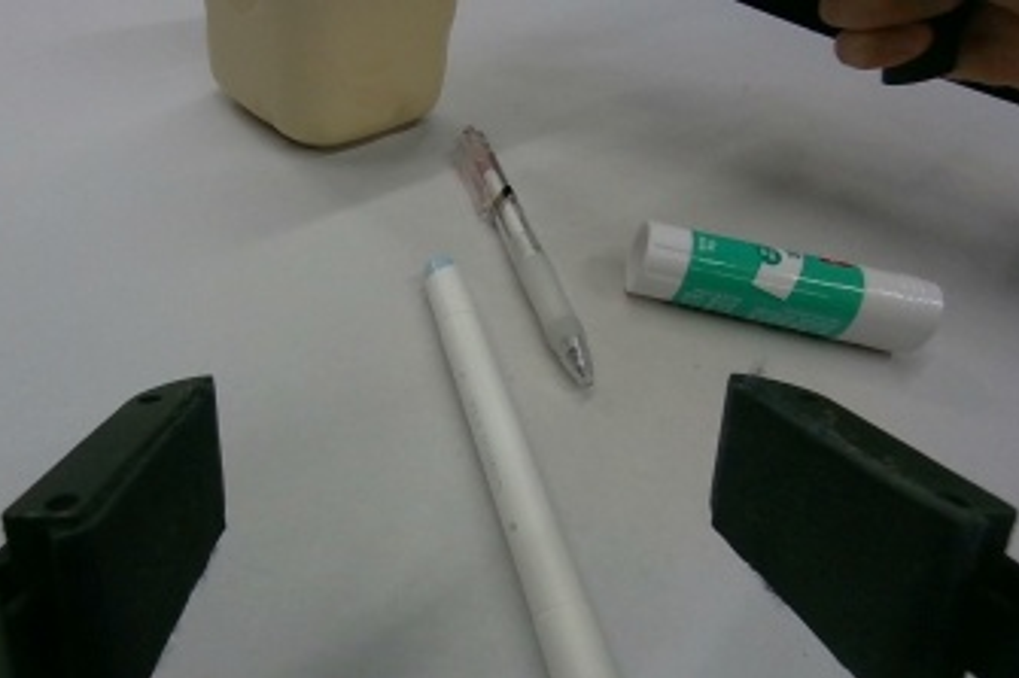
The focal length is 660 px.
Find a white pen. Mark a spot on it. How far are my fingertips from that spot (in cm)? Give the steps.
Where the fingertips would meet: pixel (476, 403), depth ~ 11.2 cm
White pen: pixel (579, 664), depth ~ 13.0 cm
Forward = object depth - fingertip depth = 13.0 - 11.2 = 1.8 cm
Right of the fingertips ~ 2.2 cm
Down from the fingertips ~ 5.3 cm
Total distance = sqrt(forward**2 + right**2 + down**2) = sqrt(1.8**2 + 2.2**2 + 5.3**2) = 6.0 cm
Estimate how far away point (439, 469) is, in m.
0.17
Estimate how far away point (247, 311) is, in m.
0.20
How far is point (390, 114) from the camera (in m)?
0.27
